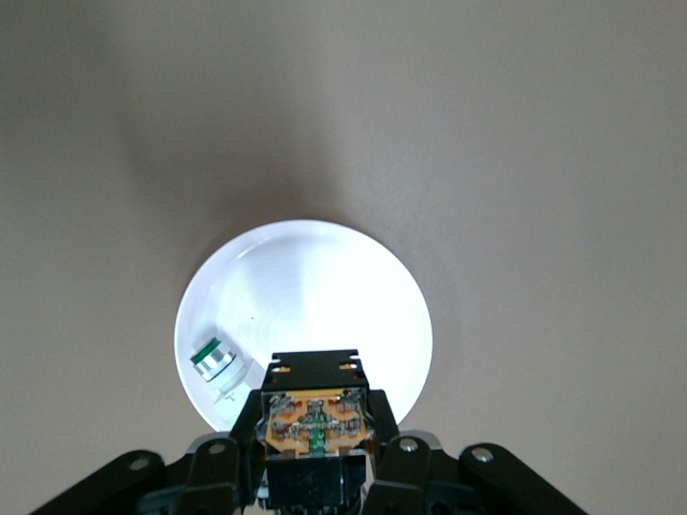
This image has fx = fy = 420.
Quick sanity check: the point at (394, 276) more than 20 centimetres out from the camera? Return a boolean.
True
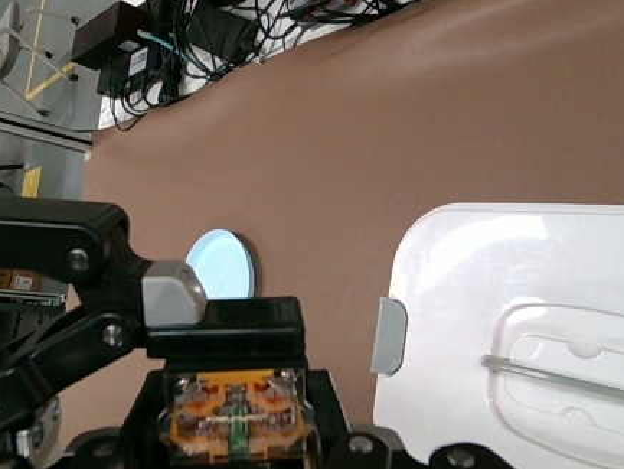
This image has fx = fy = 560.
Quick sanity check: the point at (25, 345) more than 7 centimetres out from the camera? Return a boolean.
True
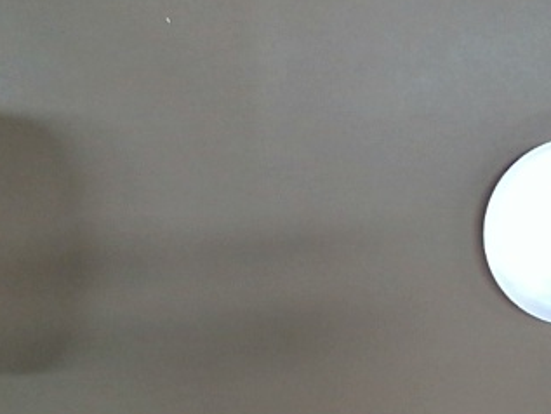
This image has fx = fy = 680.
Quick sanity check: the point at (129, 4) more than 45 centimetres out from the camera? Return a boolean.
True
